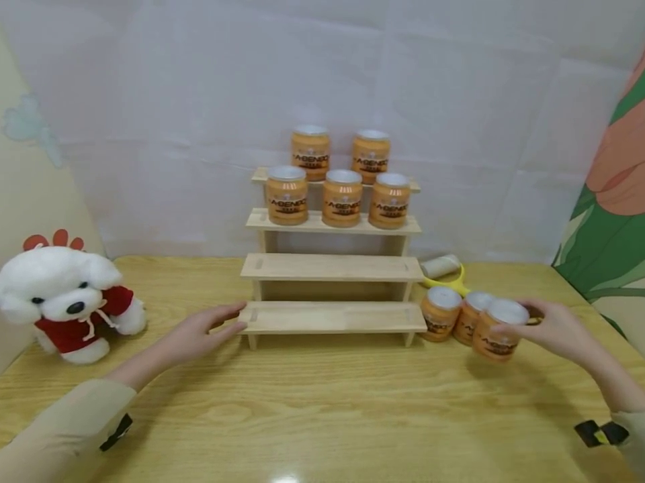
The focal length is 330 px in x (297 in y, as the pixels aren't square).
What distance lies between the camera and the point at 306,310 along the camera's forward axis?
0.541 m

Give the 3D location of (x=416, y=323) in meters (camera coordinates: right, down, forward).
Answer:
(0.157, 0.152, 0.530)

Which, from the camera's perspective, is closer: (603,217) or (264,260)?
(264,260)

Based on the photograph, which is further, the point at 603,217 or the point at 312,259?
the point at 603,217

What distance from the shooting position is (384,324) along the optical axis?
0.527m

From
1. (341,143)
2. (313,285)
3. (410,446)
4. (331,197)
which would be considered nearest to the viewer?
(410,446)

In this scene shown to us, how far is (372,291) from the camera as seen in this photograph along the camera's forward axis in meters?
0.666

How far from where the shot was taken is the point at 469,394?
46.7 centimetres

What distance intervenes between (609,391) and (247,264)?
0.516 meters

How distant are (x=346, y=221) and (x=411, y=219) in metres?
0.136

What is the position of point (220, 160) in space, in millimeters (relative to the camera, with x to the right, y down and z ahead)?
(-188, -168, 645)

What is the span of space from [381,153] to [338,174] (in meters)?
0.096

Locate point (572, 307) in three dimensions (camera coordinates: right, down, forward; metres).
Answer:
(0.531, 0.155, 0.632)

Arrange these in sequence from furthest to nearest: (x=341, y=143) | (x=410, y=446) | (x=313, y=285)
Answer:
(x=313, y=285) > (x=341, y=143) > (x=410, y=446)

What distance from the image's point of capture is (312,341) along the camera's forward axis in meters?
0.543

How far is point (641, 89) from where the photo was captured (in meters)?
0.534

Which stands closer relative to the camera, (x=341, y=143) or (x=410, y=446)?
(x=410, y=446)

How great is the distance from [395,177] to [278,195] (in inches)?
7.60

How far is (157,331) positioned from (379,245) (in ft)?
1.466

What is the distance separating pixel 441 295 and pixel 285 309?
261 mm

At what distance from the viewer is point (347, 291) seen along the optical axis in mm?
663

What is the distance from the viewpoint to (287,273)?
0.541 m

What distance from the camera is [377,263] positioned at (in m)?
0.565
